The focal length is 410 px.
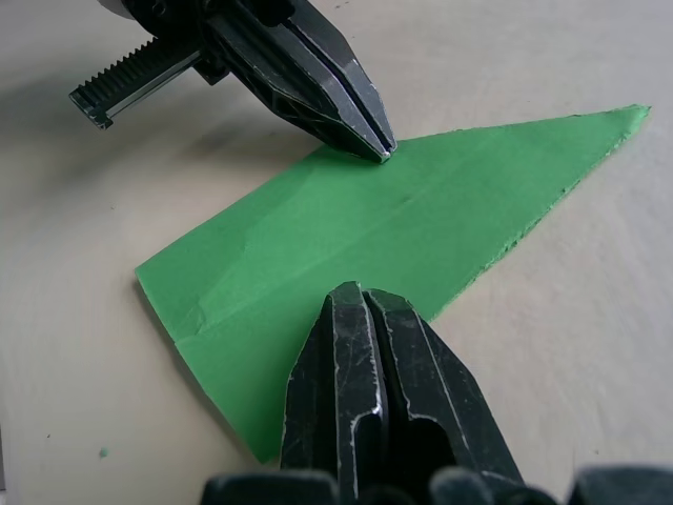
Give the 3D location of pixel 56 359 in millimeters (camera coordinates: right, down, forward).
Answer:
(-83, 32, 120)

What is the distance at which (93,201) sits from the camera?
15.9 centimetres

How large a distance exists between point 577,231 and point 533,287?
0.069 ft

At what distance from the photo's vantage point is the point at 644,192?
11.0 cm

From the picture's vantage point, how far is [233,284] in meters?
0.118

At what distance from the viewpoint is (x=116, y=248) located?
0.459 ft

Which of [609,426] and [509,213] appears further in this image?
[509,213]

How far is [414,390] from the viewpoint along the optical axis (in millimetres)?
62

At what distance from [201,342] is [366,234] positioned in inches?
2.17

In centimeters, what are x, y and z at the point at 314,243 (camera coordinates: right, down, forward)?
(-0.7, -0.2, 12.4)

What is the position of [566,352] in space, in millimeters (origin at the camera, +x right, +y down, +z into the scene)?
(52, 23, 92)

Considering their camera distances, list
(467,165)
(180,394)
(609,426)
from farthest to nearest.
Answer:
(467,165) > (180,394) > (609,426)

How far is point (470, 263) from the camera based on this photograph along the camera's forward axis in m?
0.109

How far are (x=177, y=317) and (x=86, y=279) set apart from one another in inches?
1.71

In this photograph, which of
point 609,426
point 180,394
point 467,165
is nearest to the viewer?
point 609,426

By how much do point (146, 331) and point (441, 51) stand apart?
15.1cm

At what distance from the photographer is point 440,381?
65mm

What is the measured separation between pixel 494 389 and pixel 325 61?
0.104m

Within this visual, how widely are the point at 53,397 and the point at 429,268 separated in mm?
110

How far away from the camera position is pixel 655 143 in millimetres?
117

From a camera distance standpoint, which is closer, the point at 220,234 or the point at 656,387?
the point at 656,387

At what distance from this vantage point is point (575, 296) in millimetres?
99

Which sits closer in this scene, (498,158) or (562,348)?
(562,348)
